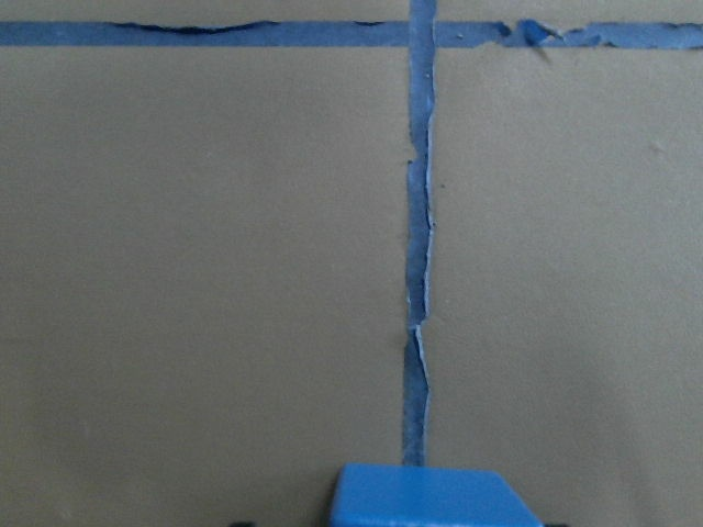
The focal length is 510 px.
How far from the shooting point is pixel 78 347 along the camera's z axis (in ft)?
0.569

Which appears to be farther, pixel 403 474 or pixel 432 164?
pixel 432 164

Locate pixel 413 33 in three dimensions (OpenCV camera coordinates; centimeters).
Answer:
(2.2, -8.2, 18.3)

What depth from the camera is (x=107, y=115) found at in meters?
0.184

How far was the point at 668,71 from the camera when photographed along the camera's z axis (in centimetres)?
17.7

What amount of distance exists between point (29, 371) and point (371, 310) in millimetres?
119

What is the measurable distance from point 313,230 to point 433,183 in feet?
0.146

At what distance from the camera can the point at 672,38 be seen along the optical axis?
0.179 metres

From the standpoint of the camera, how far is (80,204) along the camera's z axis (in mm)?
180

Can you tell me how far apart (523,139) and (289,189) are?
0.083 metres

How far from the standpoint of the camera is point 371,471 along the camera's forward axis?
0.156 metres

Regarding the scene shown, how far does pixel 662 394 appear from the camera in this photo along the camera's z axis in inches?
6.43

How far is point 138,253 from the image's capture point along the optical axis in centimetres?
17.7

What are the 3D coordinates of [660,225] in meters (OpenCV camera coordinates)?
(0.103, -0.012, 0.170)

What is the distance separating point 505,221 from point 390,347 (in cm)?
5.8

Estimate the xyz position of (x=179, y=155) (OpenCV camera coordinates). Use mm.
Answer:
(-62, -38, 181)

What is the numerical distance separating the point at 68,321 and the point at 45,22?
0.370ft

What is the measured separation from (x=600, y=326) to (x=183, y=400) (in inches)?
5.51

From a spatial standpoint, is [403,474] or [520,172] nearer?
[403,474]

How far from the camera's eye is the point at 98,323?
0.174 metres
